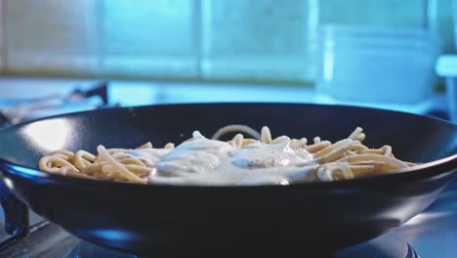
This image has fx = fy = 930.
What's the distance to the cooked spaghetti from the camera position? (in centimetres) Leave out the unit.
51.2
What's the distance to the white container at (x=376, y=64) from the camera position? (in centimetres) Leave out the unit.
111.8
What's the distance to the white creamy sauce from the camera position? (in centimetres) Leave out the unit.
50.9
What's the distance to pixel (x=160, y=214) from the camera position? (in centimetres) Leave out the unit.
40.6
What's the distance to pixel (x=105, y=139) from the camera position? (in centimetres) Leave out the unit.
61.5
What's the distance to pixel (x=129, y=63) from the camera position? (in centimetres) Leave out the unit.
155.6
